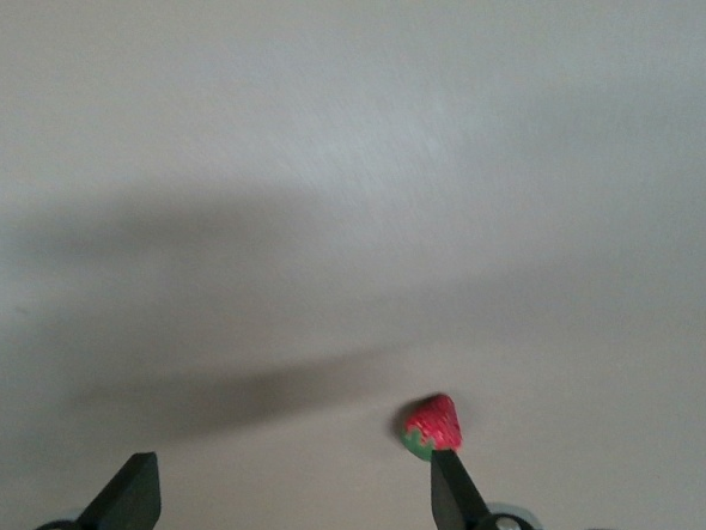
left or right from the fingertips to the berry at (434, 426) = Right
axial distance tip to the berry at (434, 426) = 85 mm
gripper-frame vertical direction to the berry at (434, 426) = Down
